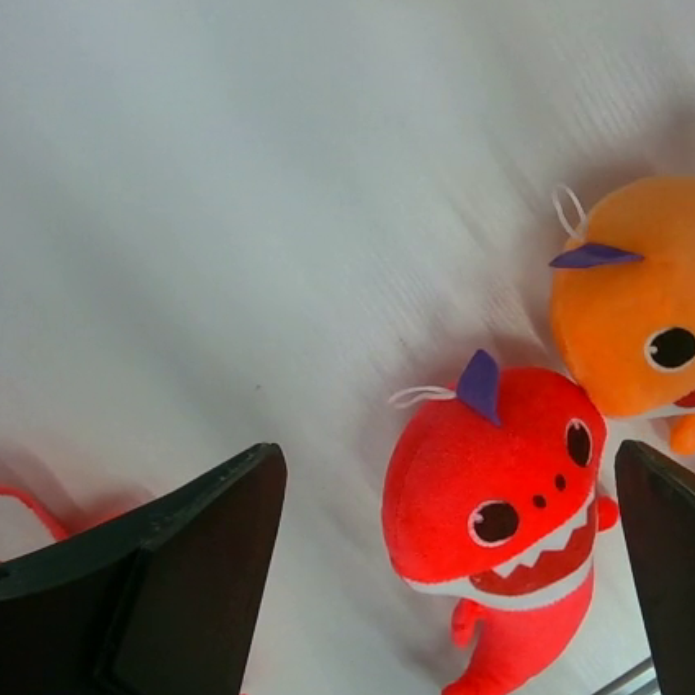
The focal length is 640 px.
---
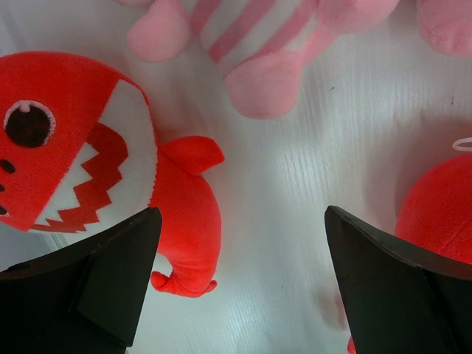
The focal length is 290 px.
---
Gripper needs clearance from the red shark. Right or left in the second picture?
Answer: right
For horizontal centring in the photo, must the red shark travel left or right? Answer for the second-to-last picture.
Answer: left
